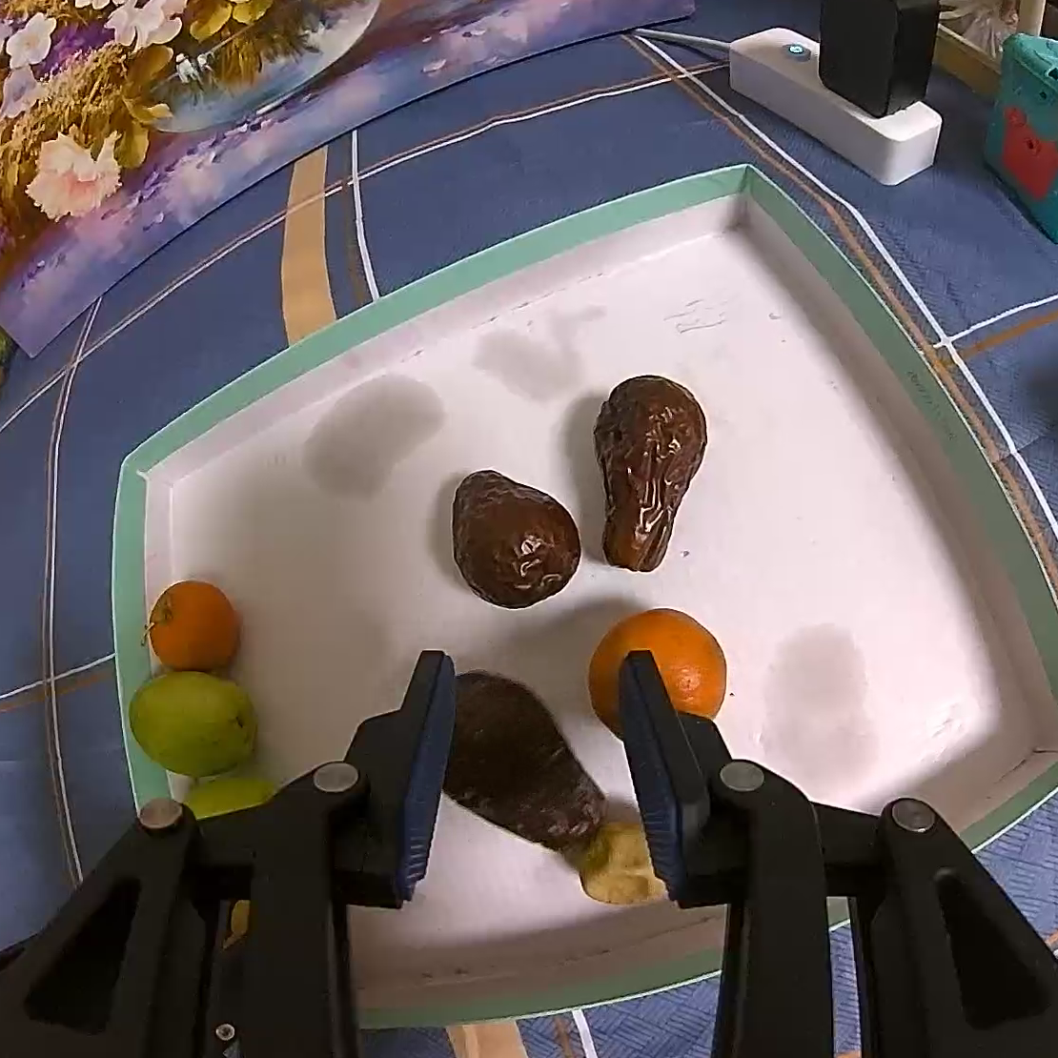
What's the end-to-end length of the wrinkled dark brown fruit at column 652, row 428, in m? 0.053 m.
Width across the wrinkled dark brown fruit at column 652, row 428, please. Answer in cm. 2.7 cm.
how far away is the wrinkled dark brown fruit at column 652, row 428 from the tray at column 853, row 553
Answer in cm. 7.3 cm.
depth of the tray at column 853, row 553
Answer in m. 0.156 m.
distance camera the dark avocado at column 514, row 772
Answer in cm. 13.4 cm.
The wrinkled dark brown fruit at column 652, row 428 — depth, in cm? 15.2 cm.
